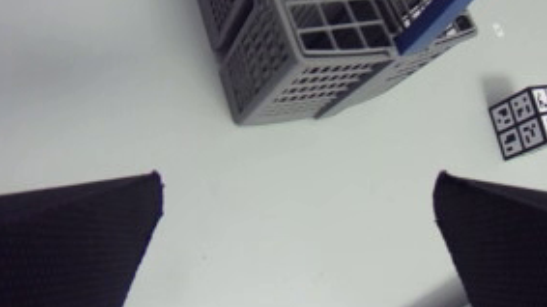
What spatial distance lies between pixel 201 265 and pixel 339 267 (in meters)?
0.102

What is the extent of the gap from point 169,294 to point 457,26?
0.258m

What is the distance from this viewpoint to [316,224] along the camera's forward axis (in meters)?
0.323

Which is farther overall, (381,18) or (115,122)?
(115,122)

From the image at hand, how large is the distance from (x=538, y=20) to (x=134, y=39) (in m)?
0.539

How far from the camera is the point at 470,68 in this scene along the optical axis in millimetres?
436

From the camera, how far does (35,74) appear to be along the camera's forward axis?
27.6cm

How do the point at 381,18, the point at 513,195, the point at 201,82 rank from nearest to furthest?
the point at 513,195 < the point at 381,18 < the point at 201,82

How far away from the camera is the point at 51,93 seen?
0.912 ft

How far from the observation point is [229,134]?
31.9 centimetres

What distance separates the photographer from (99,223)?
0.252ft

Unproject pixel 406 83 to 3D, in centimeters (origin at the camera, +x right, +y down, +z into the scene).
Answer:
(12.4, -6.3, 39.3)

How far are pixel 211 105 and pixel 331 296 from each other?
16.6 centimetres

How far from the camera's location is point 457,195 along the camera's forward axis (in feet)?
0.296

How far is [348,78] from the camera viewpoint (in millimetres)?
268

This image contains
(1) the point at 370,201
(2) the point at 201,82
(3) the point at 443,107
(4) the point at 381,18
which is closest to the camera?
(4) the point at 381,18

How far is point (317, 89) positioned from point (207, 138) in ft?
0.290

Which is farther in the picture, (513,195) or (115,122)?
(115,122)

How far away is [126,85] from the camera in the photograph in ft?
0.985

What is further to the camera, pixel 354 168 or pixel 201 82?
pixel 354 168

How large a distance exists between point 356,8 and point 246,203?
15.3 cm

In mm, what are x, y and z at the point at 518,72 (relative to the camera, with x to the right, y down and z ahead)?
(297, -89, 467)

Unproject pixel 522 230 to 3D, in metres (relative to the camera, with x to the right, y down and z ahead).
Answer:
(0.042, 0.015, 0.067)
